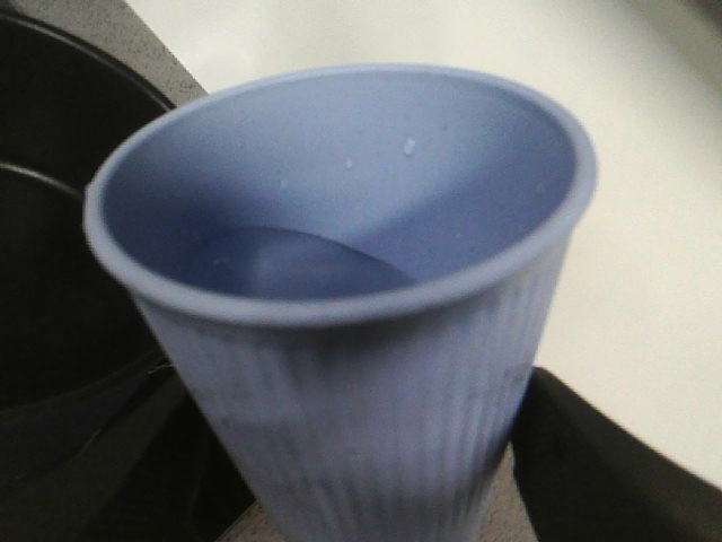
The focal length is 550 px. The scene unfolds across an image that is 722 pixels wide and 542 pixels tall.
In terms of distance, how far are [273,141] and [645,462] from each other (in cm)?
8.9

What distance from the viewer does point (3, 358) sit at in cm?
22.8

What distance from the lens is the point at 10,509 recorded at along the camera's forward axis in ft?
0.22

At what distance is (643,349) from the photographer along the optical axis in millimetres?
378

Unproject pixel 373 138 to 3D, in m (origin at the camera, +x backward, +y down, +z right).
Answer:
(-0.119, -0.026, 0.002)

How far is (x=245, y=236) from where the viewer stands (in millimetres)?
128

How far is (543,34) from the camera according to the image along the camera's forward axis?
334mm

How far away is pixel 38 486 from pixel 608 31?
34.4 cm

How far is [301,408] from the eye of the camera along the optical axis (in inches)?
2.69

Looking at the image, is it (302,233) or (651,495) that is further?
(302,233)

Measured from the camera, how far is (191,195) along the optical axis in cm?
10.9

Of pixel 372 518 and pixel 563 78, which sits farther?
pixel 563 78

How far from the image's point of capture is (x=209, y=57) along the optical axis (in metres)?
0.47

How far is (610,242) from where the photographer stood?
14.22 inches

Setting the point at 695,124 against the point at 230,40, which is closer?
the point at 695,124

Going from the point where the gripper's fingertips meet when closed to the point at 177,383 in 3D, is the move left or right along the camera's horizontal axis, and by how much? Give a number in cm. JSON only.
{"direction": "left", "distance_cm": 3.6}

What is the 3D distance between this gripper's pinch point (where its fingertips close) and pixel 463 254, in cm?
4.0

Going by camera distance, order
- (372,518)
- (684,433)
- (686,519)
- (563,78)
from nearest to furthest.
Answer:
(686,519) → (372,518) → (563,78) → (684,433)

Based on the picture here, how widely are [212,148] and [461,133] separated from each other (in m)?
0.05

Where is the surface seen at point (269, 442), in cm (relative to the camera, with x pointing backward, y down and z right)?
(-7.6, 2.5, -1.3)

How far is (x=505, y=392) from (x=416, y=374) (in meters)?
0.02

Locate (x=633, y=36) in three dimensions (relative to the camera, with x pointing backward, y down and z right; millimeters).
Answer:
(-313, -125, 150)

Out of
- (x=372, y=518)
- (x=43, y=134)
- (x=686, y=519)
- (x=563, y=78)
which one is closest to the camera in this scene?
(x=686, y=519)

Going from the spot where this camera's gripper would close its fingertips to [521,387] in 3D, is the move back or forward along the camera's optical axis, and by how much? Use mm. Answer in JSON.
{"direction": "back", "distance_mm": 28}

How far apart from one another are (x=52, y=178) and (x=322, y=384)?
26.2cm

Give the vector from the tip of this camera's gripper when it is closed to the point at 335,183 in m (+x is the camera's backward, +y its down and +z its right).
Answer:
(-0.008, -0.049, -0.007)

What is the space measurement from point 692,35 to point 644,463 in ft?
0.98
